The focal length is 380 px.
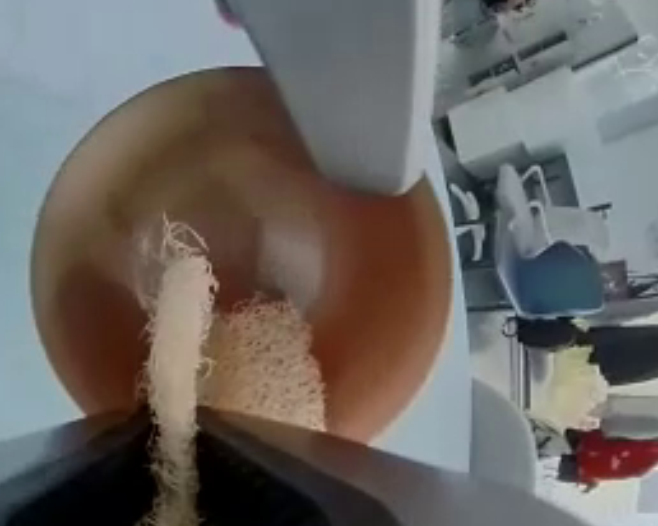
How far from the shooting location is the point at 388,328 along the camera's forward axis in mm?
117

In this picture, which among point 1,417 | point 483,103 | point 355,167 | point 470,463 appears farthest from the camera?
point 483,103

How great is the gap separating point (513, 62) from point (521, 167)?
0.81 m

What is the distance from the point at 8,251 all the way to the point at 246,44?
0.877ft

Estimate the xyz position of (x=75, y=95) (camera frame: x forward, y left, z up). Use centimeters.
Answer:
(17.5, 14.2, 9.9)

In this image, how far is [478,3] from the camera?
256.8 cm

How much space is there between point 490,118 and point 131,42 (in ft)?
10.82

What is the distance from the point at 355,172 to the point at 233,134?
3.4 cm

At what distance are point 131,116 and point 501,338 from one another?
11.318 ft

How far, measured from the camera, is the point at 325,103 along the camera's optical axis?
74mm

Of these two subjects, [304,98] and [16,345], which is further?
[16,345]

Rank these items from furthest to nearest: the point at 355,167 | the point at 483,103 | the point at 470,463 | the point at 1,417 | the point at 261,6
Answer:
the point at 483,103
the point at 470,463
the point at 1,417
the point at 355,167
the point at 261,6

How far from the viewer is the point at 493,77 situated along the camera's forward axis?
9.972 feet

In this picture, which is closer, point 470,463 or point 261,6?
point 261,6

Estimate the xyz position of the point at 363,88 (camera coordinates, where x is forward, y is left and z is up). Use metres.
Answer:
(0.069, -0.008, 0.031)

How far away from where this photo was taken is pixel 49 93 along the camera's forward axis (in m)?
0.16

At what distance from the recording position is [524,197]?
2.47 m

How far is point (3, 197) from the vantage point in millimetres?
140

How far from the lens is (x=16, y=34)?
0.15 metres

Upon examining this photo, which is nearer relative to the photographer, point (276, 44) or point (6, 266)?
point (276, 44)

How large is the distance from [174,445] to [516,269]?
7.530ft

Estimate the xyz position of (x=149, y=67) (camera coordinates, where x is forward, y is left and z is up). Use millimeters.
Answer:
(220, 115, 135)

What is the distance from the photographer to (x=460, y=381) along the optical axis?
49.6cm
